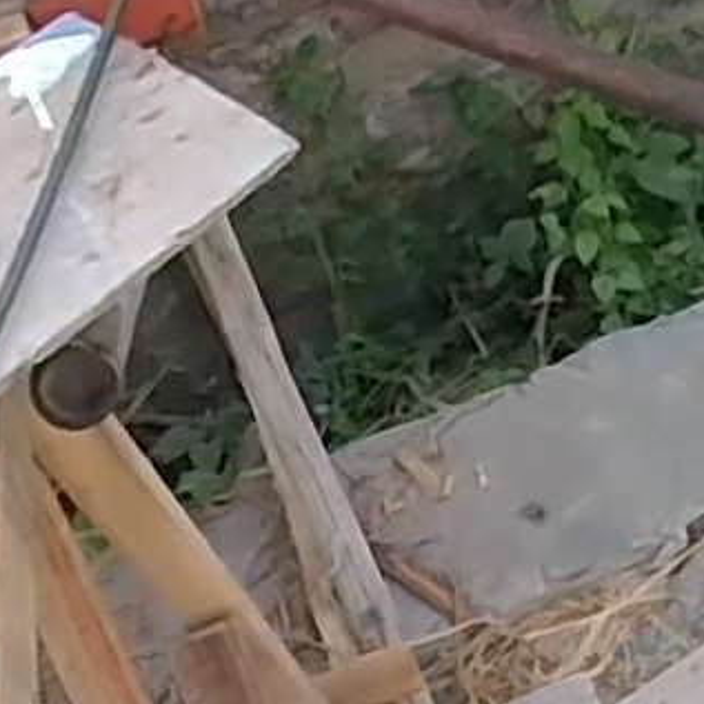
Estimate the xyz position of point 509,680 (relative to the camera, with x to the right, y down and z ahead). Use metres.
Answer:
(0.196, 0.410, 1.551)

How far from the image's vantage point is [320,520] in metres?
1.523

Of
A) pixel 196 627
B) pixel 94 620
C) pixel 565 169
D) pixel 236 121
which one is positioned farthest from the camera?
pixel 565 169

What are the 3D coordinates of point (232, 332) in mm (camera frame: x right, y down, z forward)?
(-142, -23, 1549)

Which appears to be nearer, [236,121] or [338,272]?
[236,121]

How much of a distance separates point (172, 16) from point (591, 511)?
103.1 cm

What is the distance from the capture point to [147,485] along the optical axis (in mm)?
1020

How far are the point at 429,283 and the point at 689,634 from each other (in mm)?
1054

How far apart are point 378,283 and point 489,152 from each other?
31.9cm

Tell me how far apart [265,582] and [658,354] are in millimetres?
661

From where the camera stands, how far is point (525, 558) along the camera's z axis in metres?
1.635

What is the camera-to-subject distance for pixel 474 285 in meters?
2.458

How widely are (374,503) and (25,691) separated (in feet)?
3.804

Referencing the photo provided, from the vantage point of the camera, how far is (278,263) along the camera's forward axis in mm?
2266

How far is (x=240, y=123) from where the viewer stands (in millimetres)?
655

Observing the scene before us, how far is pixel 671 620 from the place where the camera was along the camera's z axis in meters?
1.549

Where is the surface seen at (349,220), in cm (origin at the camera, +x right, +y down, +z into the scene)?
(-0.2, -22.8, 226.0)

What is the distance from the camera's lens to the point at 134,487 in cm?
101.6

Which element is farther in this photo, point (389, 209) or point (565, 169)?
point (389, 209)

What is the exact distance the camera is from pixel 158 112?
0.677 m

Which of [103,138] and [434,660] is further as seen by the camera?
[434,660]

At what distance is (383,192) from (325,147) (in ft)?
0.457

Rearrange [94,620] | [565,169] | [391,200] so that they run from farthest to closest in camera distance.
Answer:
1. [391,200]
2. [565,169]
3. [94,620]
